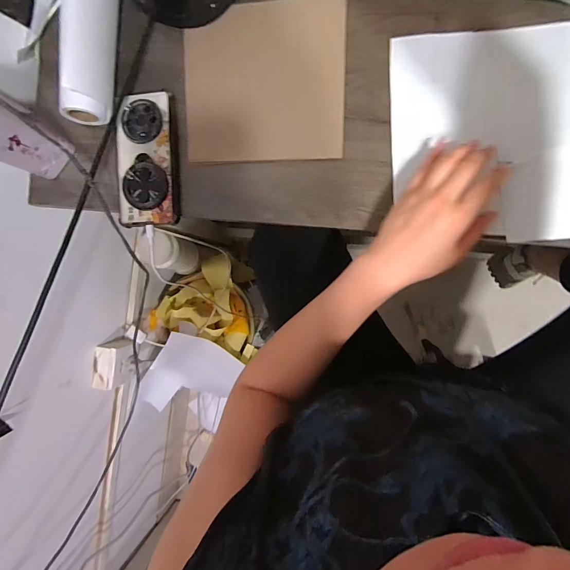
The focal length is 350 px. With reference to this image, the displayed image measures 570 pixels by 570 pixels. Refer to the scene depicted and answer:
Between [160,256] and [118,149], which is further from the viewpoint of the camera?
[160,256]

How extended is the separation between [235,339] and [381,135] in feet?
2.015

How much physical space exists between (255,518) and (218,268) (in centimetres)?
67.9

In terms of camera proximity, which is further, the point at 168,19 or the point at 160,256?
the point at 160,256

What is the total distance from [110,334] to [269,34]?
0.624 metres

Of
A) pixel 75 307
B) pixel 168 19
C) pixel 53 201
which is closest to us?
pixel 168 19

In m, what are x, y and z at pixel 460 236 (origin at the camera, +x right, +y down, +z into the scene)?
(0.166, -0.046, 0.336)

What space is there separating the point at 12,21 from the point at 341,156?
0.456m

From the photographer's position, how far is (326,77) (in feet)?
1.371

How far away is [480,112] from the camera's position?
1.308 ft

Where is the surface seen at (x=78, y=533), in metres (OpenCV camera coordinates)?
(-0.432, 0.521, 0.744)

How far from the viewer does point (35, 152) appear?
1.377 feet

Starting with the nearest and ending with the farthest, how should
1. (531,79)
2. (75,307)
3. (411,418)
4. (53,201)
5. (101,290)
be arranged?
(411,418) → (531,79) → (53,201) → (75,307) → (101,290)

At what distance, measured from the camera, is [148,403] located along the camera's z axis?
0.891m

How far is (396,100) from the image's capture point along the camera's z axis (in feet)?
1.340

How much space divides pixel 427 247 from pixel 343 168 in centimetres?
14.8

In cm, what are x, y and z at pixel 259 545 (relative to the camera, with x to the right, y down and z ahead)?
(-1.7, 16.9, 22.9)

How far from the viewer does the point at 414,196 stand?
352mm

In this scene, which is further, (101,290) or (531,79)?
(101,290)

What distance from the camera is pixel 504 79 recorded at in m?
0.392

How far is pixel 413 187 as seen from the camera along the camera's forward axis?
1.169 feet

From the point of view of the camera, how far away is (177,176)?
444mm

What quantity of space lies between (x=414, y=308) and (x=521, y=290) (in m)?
0.288
